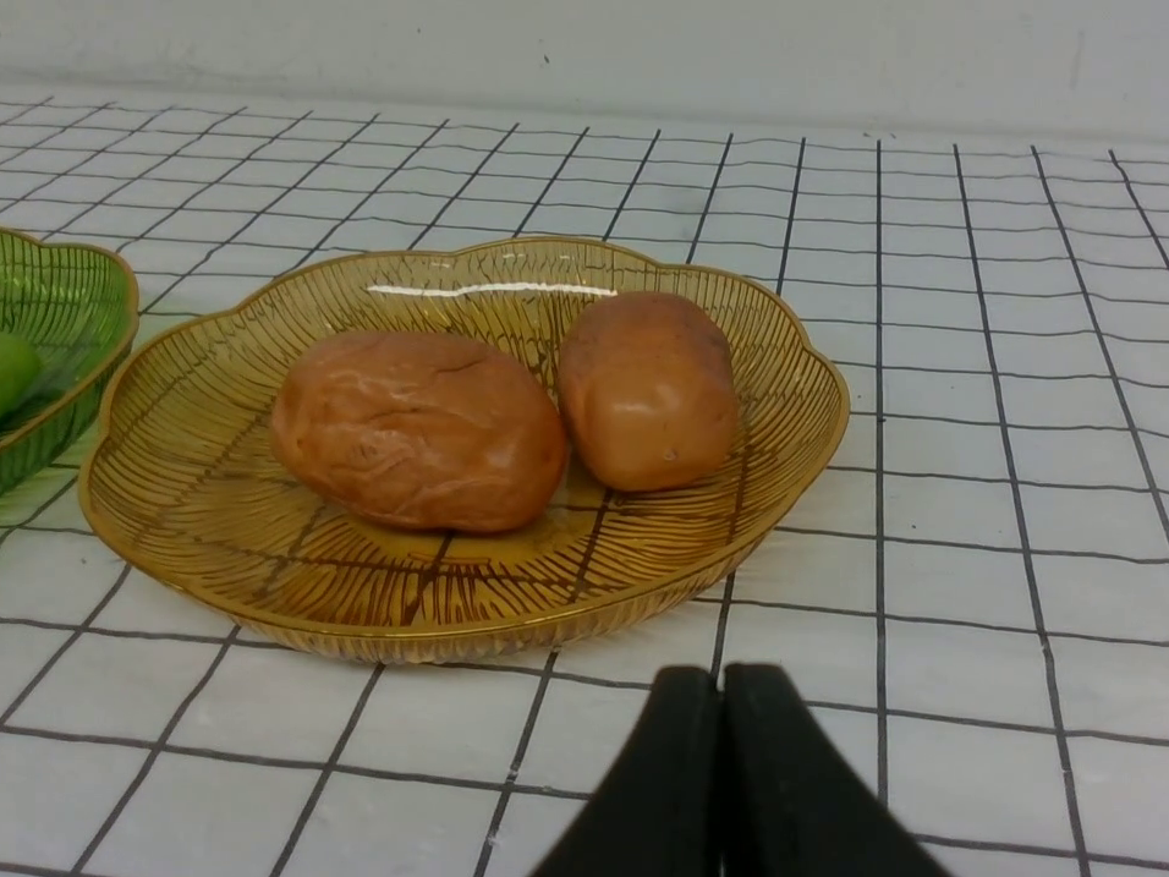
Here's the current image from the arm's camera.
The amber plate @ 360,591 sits 0.351 m from the camera.
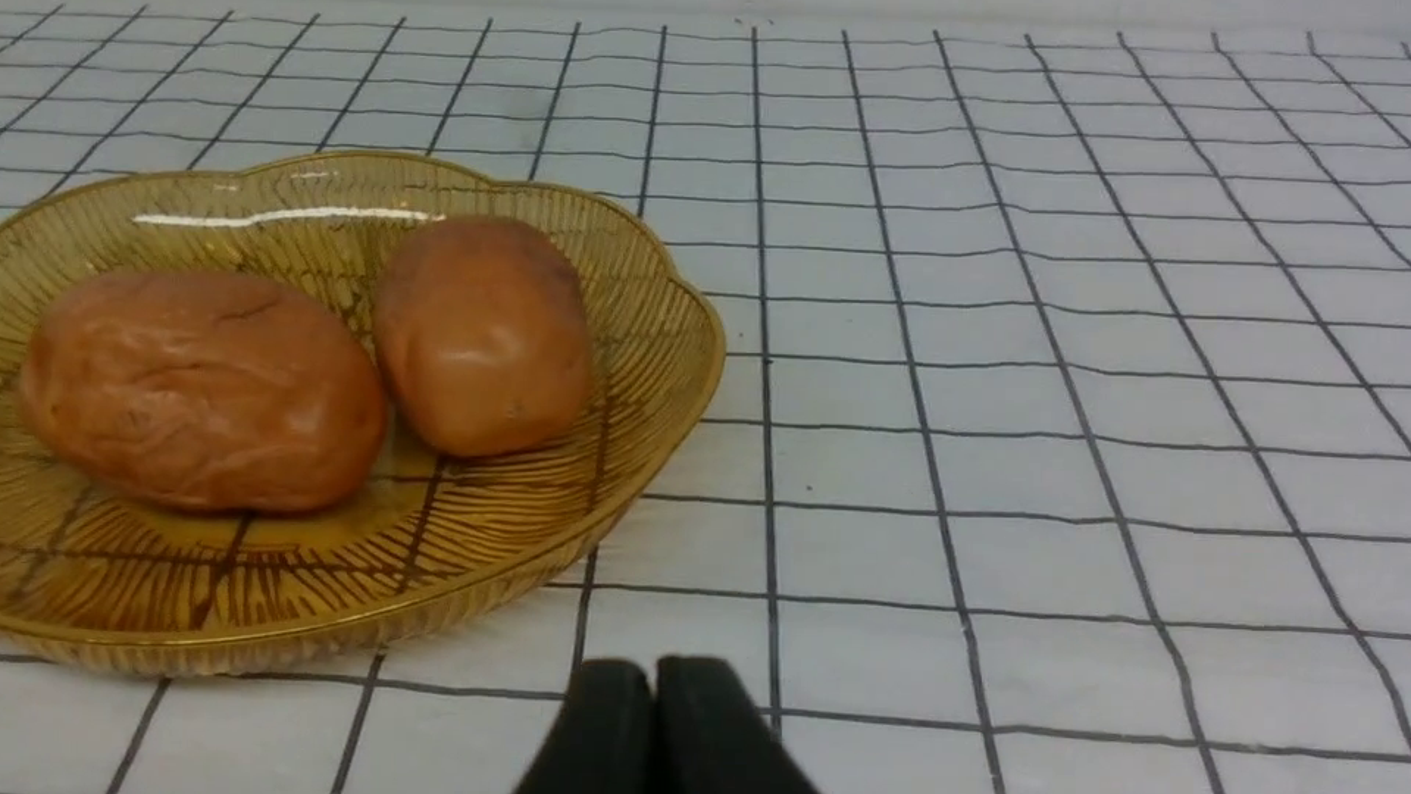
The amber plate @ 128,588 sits 0.346 m from the camera.
